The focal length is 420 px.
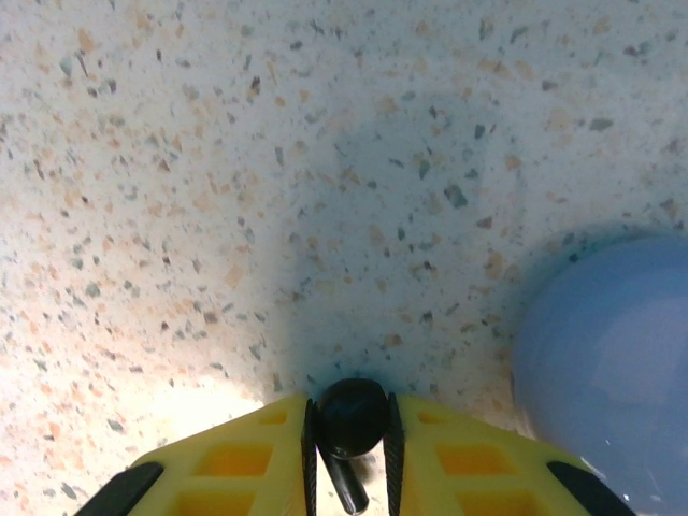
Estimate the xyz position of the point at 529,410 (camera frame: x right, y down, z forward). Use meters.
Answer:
(0.035, 0.028, 0.079)

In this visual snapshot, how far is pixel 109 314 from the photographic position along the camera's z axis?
98 millimetres

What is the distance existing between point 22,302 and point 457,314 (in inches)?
4.01

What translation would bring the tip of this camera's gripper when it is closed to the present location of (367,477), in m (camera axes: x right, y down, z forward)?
(0.004, 0.016, 0.005)

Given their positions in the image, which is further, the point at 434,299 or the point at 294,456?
the point at 434,299

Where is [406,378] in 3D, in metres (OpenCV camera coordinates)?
(0.013, 0.025, 0.091)

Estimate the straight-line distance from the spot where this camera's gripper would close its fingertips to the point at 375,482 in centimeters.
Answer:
1.8

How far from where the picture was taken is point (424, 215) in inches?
3.28

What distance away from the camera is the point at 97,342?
100 millimetres

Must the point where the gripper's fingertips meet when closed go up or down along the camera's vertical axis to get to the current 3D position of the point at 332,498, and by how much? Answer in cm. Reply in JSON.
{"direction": "down", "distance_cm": 2.2}

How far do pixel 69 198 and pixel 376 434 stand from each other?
0.084 m

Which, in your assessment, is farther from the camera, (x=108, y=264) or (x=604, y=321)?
(x=108, y=264)

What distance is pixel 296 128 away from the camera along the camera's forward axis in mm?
83

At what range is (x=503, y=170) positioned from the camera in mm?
79

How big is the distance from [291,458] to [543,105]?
74 mm

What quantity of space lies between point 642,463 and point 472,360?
1.27 inches

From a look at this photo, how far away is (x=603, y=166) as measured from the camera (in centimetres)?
7.7

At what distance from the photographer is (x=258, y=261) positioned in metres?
0.090

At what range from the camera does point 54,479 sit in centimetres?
11.1

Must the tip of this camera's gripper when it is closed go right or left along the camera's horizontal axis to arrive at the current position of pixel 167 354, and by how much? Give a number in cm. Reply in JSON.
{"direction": "left", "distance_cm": 4.3}

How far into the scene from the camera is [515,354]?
0.276 feet

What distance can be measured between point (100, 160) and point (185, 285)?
3.2cm

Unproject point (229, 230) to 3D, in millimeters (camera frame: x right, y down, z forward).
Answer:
(-25, -7, 89)

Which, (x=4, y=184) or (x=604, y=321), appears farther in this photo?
(x=4, y=184)

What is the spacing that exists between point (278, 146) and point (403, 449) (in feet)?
0.198
